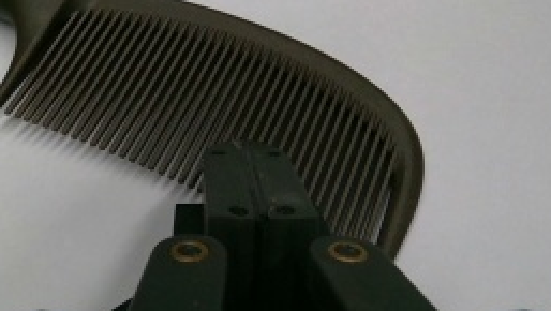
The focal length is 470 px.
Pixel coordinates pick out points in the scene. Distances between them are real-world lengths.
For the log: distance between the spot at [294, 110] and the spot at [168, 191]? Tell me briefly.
Approximately 3.8 cm.
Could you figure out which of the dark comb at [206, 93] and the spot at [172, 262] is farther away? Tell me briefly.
The dark comb at [206, 93].
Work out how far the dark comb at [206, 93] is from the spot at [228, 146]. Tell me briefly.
My estimate is 2.3 cm.
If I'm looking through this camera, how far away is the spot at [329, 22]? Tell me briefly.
It's about 14.8 cm away.
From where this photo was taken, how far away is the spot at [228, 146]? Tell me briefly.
It's 10.3 cm away.
